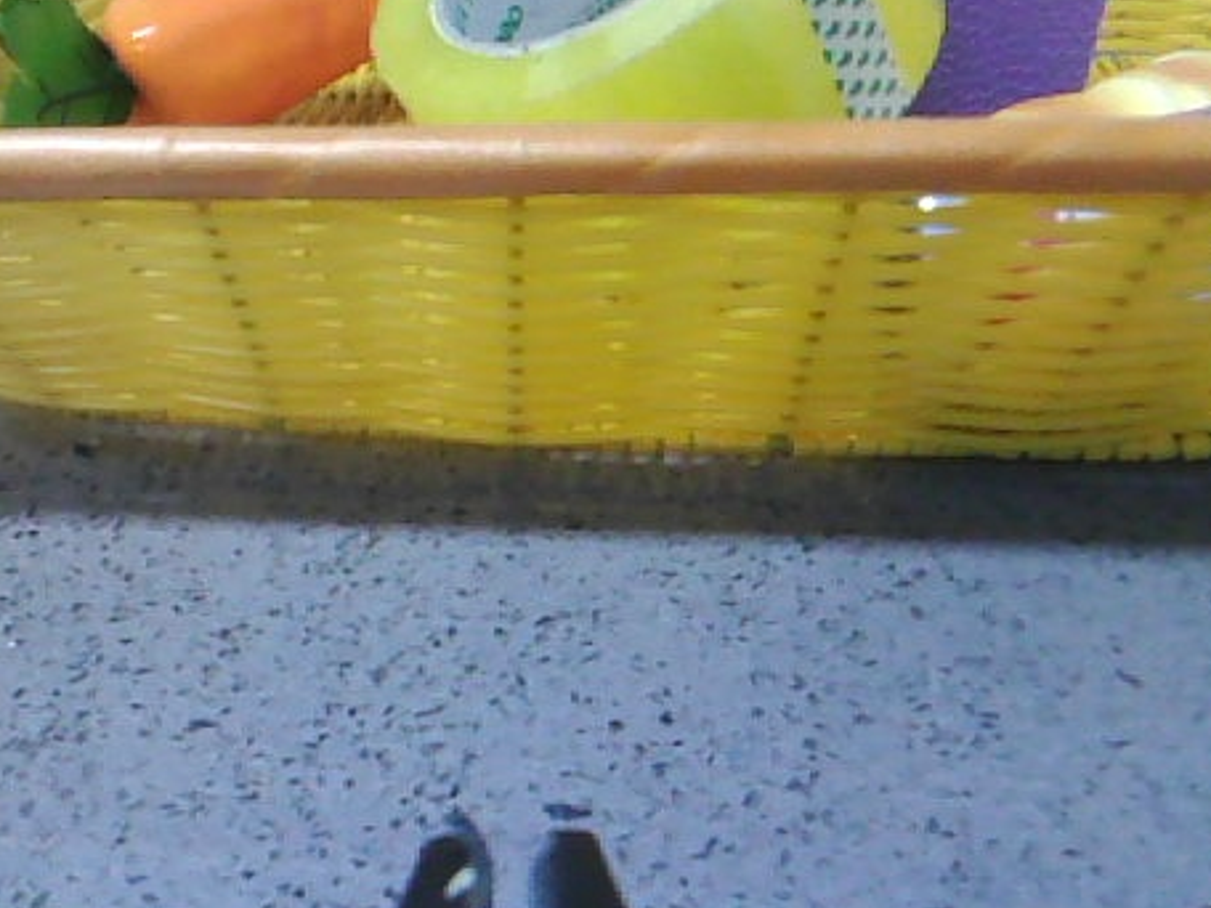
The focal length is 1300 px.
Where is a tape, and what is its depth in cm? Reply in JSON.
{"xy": [649, 33], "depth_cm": 23.2}
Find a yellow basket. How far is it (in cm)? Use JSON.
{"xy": [513, 309], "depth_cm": 20.3}
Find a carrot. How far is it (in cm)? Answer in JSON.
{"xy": [250, 33], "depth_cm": 33.1}
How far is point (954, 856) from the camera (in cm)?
17.4
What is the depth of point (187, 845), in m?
0.179
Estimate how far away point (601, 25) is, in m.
0.240
